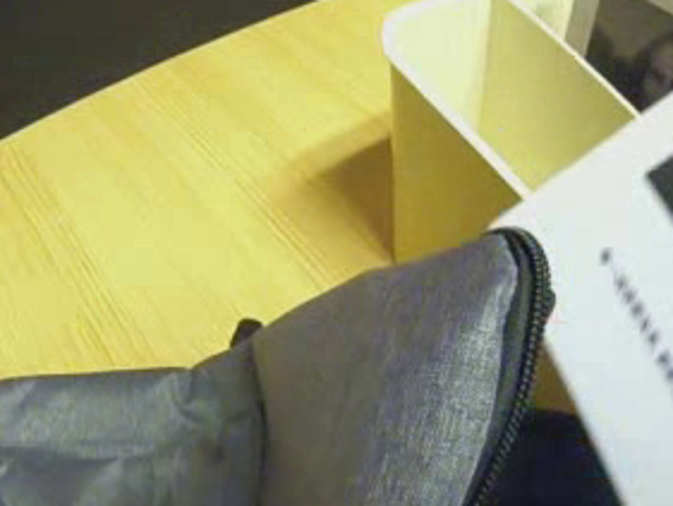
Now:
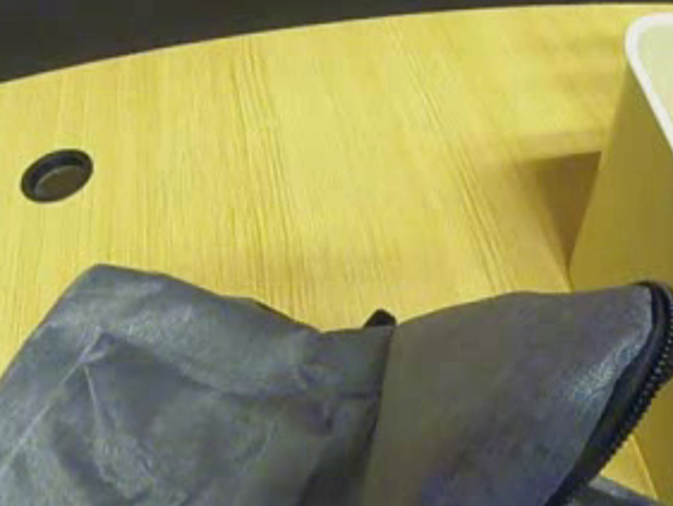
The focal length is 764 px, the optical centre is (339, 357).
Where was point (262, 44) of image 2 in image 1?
[18, 144]
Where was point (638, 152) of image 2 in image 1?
[422, 134]
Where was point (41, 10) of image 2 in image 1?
out of view
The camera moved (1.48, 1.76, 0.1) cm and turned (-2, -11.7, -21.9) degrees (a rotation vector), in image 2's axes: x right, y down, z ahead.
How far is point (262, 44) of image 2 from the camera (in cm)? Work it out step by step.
Match in image 1: (18, 144)
Lens distortion: too large to triangulate
Depth by eye ≈ 60.0 cm
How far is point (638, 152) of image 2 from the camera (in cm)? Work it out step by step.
Match in image 1: (422, 134)
Lens distortion: too large to triangulate
Depth by eye ≈ 34.3 cm
